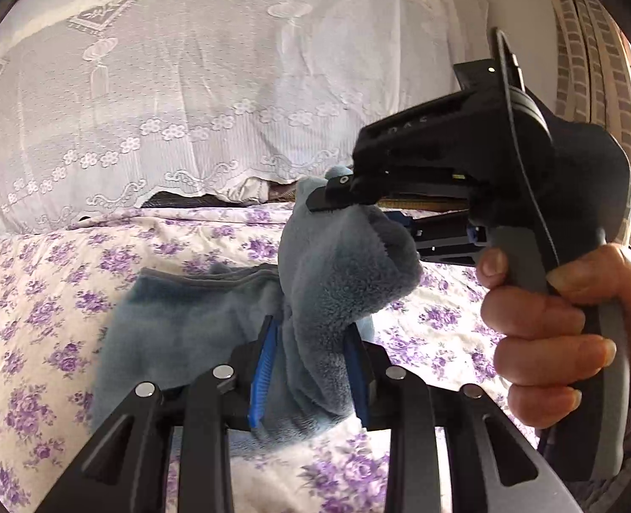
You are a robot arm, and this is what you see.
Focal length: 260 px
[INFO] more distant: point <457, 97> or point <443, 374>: Point <443, 374>.
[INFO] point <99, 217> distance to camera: 42.2 centimeters.
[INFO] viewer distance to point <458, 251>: 15.4 centimeters.
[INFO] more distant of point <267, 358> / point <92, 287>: Point <92, 287>.
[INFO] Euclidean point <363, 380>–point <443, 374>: 21.4 centimeters.
